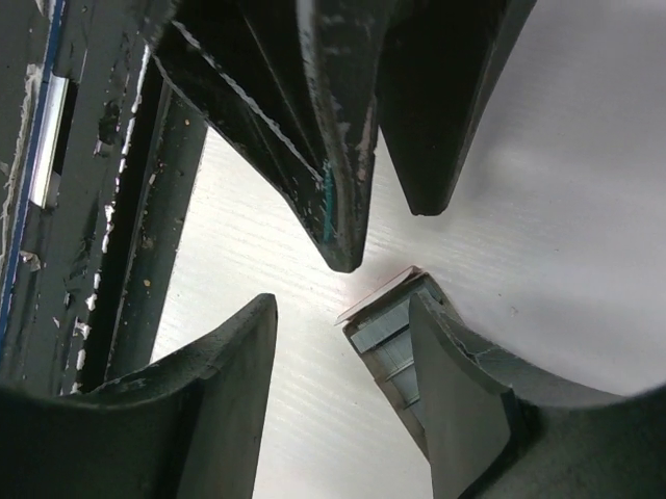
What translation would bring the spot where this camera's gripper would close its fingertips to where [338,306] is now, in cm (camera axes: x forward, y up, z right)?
(4.2, -0.7, 0.0)

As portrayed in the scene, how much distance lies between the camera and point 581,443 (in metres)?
0.05

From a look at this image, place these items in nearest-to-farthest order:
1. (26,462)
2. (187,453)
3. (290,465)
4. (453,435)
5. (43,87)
(26,462), (187,453), (453,435), (290,465), (43,87)

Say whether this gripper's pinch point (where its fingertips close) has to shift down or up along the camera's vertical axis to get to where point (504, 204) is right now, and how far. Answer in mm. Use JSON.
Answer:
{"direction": "up", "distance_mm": 34}

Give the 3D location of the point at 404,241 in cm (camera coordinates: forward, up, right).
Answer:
(17.9, 0.3, 2.9)

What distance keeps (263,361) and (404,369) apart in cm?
7.3

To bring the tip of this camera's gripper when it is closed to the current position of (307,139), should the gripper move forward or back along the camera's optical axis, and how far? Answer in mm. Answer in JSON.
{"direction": "back", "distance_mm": 38}

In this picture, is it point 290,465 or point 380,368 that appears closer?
point 380,368

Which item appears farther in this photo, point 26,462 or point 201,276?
point 201,276

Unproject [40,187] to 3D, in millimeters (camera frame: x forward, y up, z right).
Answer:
(246, 33, -158)

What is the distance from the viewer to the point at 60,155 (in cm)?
24.1

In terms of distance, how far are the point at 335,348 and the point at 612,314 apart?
0.11 meters

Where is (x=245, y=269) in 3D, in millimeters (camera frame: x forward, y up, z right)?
(207, -9, -40)

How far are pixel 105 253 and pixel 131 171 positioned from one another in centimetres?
4.5

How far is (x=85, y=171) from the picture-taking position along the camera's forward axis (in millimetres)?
234

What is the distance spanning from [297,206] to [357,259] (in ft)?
0.08

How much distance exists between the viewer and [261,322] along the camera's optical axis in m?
0.12

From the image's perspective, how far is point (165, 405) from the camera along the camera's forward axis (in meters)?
0.06

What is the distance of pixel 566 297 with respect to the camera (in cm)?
15.9

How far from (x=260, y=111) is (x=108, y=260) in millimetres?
165

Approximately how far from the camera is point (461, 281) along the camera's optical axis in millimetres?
172

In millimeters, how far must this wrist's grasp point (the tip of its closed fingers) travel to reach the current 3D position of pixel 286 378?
72

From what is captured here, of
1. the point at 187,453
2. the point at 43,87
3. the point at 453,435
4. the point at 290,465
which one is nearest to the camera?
the point at 187,453

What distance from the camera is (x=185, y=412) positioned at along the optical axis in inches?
2.56

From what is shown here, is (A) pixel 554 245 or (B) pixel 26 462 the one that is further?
(A) pixel 554 245

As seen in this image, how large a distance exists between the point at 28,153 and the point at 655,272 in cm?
29.5

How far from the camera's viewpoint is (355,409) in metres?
0.19
